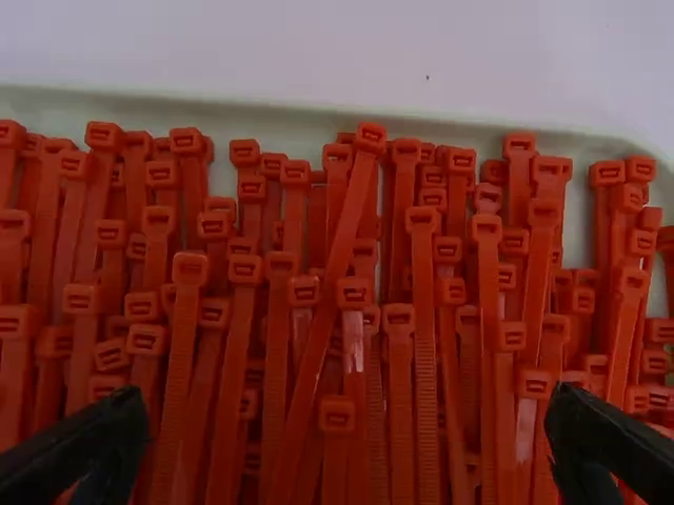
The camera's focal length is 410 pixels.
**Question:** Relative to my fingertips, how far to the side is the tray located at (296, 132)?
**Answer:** 1.7 centimetres left.

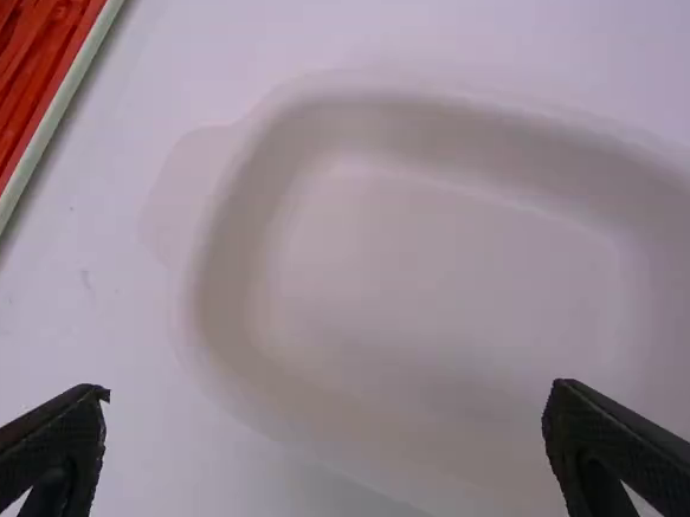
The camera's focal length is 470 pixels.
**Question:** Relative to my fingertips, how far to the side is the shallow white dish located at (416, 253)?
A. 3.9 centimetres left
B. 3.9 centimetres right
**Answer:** B

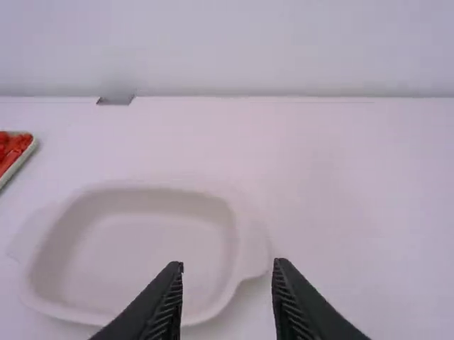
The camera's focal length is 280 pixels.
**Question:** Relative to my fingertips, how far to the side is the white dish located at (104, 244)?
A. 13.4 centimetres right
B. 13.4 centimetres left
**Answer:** B

